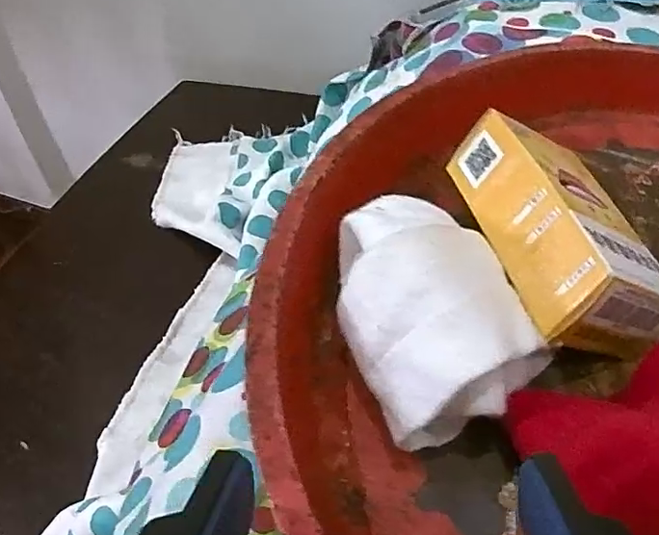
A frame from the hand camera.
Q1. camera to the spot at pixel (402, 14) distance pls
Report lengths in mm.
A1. 489 mm

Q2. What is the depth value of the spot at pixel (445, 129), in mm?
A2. 261 mm

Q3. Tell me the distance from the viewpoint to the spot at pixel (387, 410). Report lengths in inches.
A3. 6.5 in

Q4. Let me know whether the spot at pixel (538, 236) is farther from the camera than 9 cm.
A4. Yes

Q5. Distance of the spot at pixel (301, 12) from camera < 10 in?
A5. No

